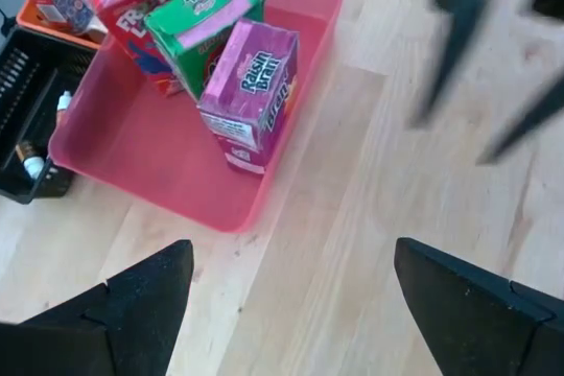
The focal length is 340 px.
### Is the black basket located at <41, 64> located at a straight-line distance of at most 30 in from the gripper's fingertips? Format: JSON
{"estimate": true}

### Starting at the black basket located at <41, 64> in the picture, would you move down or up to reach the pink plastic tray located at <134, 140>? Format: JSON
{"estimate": "down"}

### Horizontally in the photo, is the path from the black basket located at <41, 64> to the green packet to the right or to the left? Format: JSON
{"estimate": "right"}

